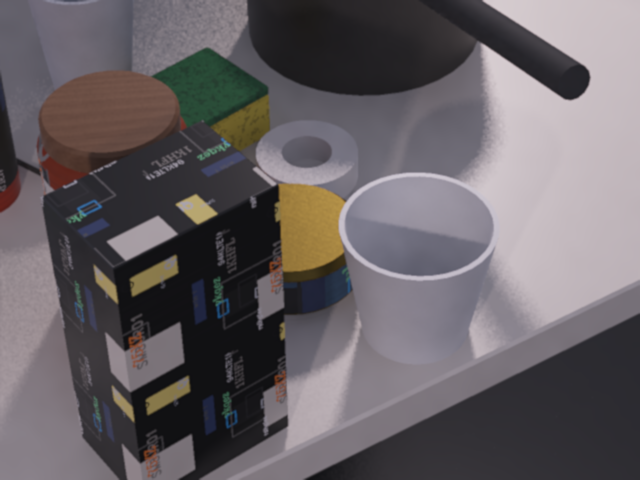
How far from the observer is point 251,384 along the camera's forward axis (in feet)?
2.653

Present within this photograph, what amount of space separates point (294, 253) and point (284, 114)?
7.00 inches

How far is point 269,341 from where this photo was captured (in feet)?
2.619

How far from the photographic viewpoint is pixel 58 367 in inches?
34.91

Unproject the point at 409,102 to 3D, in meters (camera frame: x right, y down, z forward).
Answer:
(0.060, -0.093, 1.062)

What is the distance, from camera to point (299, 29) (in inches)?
41.17

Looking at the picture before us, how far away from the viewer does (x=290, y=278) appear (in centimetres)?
89.1

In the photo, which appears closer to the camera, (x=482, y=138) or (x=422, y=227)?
(x=422, y=227)

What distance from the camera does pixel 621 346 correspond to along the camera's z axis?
2109 mm

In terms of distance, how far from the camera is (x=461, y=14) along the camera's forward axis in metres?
0.963

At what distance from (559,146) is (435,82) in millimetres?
104

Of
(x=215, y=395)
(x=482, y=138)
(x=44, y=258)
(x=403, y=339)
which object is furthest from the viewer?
(x=482, y=138)

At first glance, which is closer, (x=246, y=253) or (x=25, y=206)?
(x=246, y=253)

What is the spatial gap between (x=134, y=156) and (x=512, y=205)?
31.3 cm

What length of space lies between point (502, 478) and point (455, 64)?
0.965 meters

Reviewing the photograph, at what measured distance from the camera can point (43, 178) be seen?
83.8cm

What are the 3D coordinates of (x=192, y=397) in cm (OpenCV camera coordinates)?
(-6.3, 7.8, 78.3)
